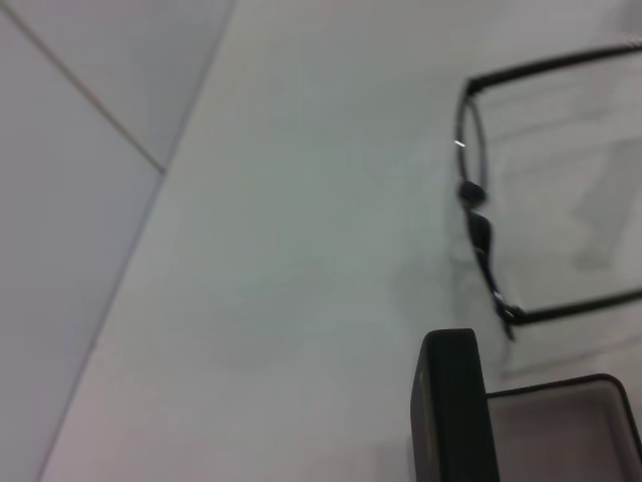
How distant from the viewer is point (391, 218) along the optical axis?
0.351 meters

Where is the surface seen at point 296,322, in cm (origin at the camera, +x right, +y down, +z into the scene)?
(-1.0, 4.4, 34.0)

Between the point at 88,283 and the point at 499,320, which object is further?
the point at 88,283

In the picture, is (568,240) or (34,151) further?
(34,151)

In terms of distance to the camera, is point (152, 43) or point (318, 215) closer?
point (318, 215)

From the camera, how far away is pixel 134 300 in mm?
403

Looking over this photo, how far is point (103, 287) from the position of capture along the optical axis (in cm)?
40.4

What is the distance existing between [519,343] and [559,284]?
1.36 inches

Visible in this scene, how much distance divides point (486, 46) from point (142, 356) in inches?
11.39

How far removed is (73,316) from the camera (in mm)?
382

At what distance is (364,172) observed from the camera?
37.9 cm

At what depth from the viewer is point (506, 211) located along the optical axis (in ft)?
1.051

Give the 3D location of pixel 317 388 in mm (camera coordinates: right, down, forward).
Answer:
(1, 74, 312)

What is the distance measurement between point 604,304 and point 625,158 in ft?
0.271

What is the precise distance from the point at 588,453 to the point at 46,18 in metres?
0.371

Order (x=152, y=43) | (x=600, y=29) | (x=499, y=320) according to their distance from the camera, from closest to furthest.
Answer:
(x=499, y=320) → (x=600, y=29) → (x=152, y=43)

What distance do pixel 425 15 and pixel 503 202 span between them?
0.178 m

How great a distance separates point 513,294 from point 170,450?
0.196 m

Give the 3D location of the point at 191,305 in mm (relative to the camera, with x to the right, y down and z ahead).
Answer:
(-77, 38, 380)

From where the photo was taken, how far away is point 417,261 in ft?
1.073

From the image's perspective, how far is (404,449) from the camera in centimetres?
27.6

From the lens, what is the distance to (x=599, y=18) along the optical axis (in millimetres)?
364

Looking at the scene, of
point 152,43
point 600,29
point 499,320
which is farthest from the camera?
point 152,43
